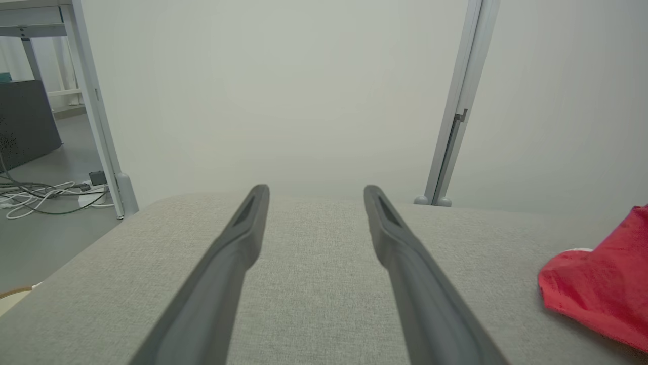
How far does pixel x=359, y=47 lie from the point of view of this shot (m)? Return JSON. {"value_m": 0.607}
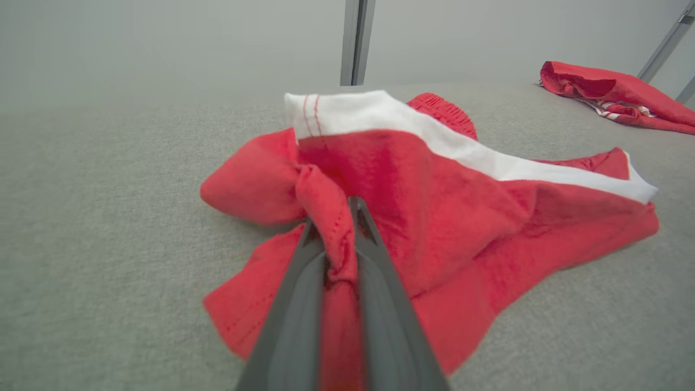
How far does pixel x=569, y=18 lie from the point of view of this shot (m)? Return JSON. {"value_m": 0.685}
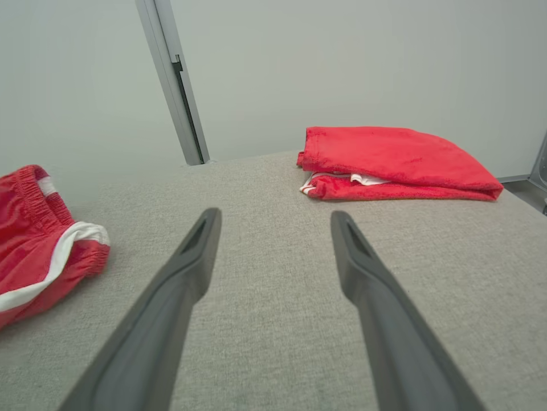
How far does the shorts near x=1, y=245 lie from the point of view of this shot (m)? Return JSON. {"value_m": 0.265}
